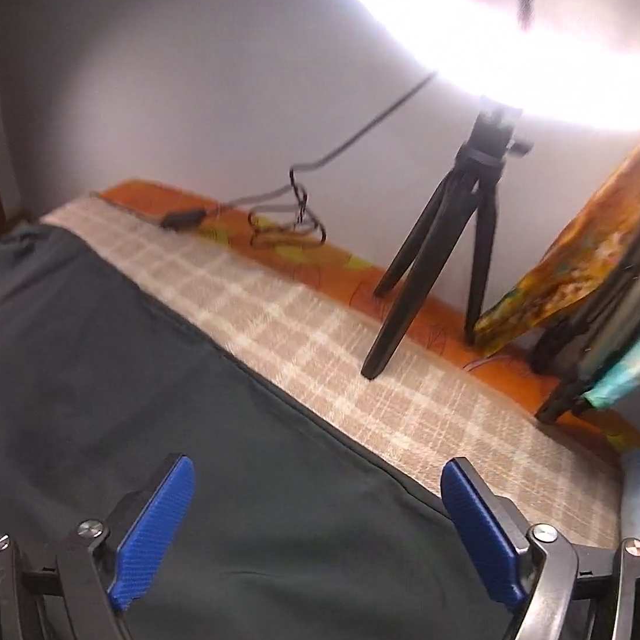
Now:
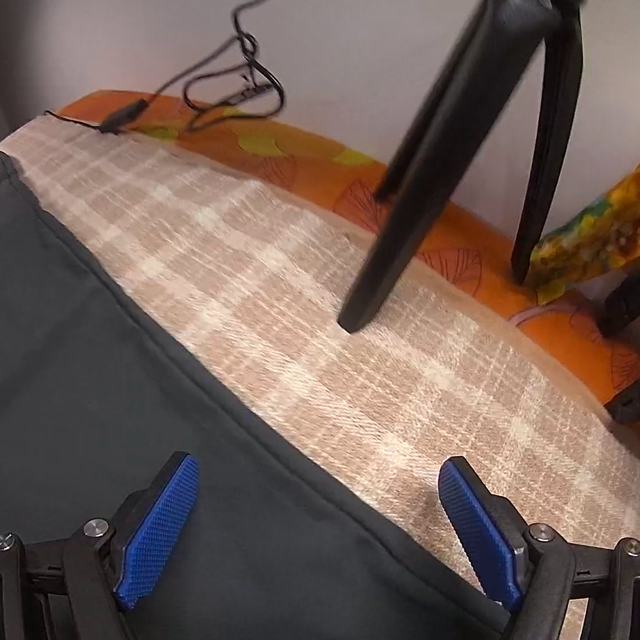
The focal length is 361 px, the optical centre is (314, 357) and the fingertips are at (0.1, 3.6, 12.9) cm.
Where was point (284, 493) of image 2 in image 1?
[347, 461]
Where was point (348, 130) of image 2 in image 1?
[352, 242]
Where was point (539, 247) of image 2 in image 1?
[480, 321]
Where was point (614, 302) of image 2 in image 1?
[538, 348]
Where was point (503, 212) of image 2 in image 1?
[458, 299]
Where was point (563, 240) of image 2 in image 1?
[494, 315]
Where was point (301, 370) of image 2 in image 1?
[345, 400]
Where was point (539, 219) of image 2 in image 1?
[478, 304]
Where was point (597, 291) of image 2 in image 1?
[529, 342]
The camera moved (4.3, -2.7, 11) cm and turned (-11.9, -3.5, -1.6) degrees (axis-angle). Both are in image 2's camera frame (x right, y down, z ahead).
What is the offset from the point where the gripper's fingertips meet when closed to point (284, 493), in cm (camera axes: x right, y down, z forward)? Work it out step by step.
In image 1: (347, 461)
Lens distortion: small
Corrected for the turn = (347, 461) rotated by (11.9, 3.5, 1.6) degrees = (366, 385)
Shift in y = 385 - 493 = -108 px
Pixels from centre = 385 - 357 = 28 px
Depth = (focal length * move down - pixels from centre * move ahead) / shift = (361 * (-2.7) - 28 * 11) / (-108) = (-974.7 - 308) / (-108) = -1282.7 / (-108) = 11.9 cm
Right of the camera: about -1.1 cm
Down from the camera: about 4.8 cm
Offset = (right, down, depth) - fingertips = (-1.1, 4.8, 11.9) - (0.1, 3.6, 12.9) = (-1.2, 1.2, -1.0) cm
Between the fingers? yes
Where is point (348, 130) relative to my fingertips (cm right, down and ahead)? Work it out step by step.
In image 1: (352, 242)
Lens distortion: significant, but it mostly cancels in the depth
Corrected for the turn = (352, 242) rotated by (11.9, 3.5, 1.6) degrees = (384, 152)
Shift in x = 384 - 348 = 36 px
Pixels from centre = 384 - 314 = 70 px
Depth = (focal length * move right - pixels from centre * move ahead) / shift = (361 * 4.3 - 70 * 11) / 36 = (1552.3 - 770) / 36 = 782.3 / 36 = 21.7 cm
Right of the camera: about 2.4 cm
Down from the camera: about -16.0 cm
Offset = (right, down, depth) - fingertips = (2.4, -16.0, 21.7) - (0.1, 3.6, 12.9) = (2.3, -19.6, 8.8) cm
Between the fingers? no
